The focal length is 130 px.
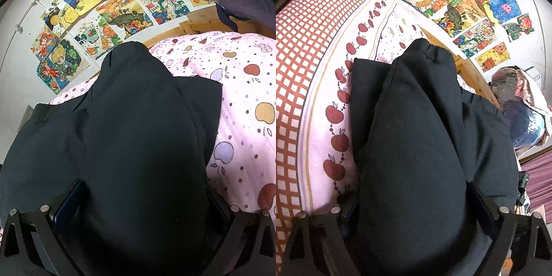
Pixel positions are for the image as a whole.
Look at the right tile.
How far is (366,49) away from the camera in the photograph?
0.453 ft

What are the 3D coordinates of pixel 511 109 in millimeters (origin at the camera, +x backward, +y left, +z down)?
(-529, -500, -161)

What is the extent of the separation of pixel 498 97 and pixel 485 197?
2.711 feet

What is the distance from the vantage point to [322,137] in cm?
8.0

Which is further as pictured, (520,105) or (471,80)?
(471,80)

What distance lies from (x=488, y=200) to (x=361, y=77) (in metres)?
0.151

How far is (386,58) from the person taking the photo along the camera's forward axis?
0.173m

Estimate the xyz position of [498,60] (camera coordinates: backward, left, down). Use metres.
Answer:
(-0.903, -0.791, -0.770)

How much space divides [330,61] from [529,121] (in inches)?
29.41

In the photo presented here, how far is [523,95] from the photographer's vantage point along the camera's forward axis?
46.4cm

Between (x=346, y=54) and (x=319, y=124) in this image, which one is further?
(x=346, y=54)

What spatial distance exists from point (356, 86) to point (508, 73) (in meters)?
0.869

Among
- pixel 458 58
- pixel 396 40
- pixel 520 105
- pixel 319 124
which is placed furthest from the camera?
pixel 458 58

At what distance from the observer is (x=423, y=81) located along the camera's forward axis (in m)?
0.102

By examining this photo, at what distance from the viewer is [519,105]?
1.616ft

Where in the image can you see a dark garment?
[422, 132]

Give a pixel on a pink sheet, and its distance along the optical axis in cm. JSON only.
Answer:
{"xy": [317, 136], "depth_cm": 7.7}

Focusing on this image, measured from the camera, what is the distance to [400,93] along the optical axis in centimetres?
9.2

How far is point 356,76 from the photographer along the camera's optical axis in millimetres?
110
